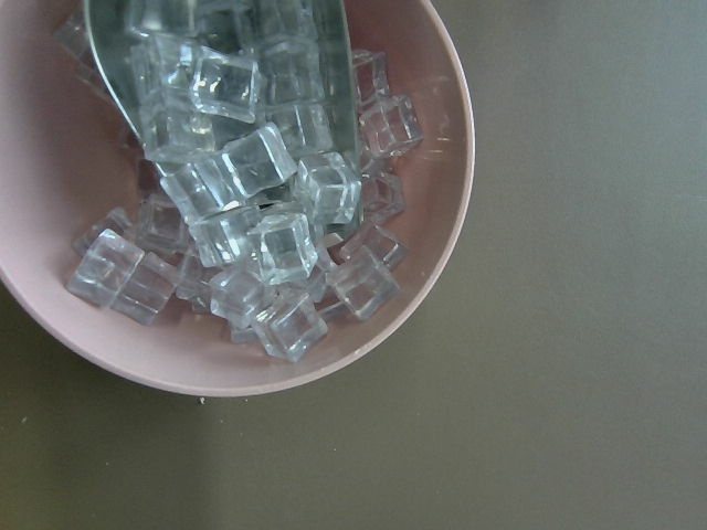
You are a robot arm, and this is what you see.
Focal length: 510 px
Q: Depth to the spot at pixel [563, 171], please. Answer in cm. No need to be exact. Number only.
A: 32
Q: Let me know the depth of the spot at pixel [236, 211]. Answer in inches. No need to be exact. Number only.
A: 8
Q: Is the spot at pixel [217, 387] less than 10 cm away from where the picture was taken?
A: no
